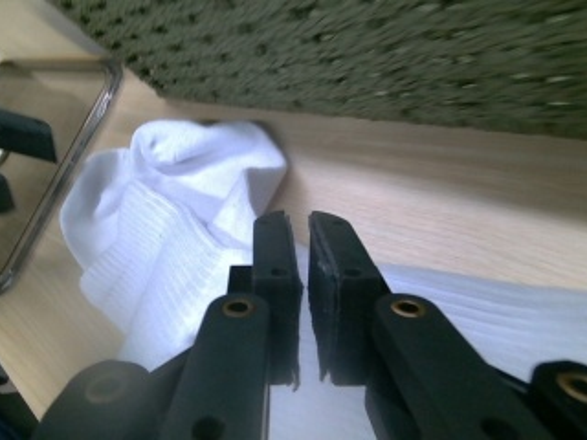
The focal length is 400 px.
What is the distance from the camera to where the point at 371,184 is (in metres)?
0.160

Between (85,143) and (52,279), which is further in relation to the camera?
(85,143)

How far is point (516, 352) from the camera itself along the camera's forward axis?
0.119m

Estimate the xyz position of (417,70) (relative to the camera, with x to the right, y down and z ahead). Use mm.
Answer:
(39, -48, 131)

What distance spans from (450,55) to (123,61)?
7.29 inches

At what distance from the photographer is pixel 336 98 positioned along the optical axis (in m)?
0.165

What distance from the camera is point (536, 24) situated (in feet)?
0.324

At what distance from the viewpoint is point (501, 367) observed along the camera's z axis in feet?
0.393

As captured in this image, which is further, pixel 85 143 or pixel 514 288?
pixel 85 143

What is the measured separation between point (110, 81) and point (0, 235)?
15.0 centimetres

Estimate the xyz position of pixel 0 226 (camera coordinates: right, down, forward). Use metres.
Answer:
(-0.237, 0.005, 0.303)

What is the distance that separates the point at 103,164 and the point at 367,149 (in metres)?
0.159

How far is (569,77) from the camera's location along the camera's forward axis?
0.110m

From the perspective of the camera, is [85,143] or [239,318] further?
[85,143]

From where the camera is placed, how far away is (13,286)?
0.263m

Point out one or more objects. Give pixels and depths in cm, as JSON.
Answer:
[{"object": "woven basket", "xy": [426, 55], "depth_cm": 12.3}]

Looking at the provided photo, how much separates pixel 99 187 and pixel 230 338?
0.672ft

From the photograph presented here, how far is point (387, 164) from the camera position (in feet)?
0.526
